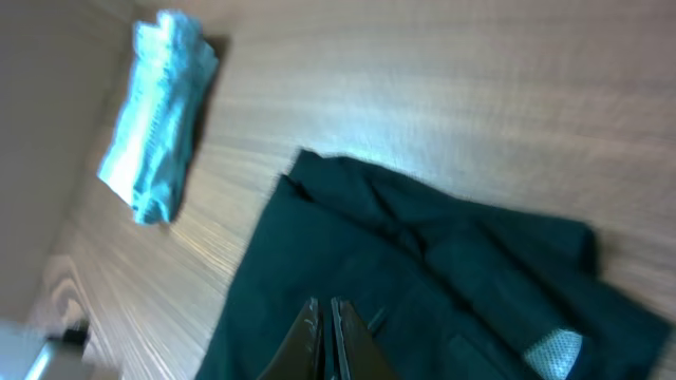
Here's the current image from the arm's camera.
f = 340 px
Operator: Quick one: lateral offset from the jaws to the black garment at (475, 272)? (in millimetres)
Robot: right by 86 mm
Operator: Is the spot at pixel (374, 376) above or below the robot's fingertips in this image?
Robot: below
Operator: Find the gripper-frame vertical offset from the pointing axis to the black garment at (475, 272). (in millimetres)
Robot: down by 63 mm
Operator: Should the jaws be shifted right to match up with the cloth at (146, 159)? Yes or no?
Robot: no
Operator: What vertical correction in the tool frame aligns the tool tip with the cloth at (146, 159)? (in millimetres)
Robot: down by 83 mm
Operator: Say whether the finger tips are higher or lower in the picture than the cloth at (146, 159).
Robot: lower
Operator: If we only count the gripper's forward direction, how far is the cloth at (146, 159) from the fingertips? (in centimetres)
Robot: approximately 35.7 cm
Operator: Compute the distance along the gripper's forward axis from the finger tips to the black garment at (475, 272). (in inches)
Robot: approximately 3.9 in
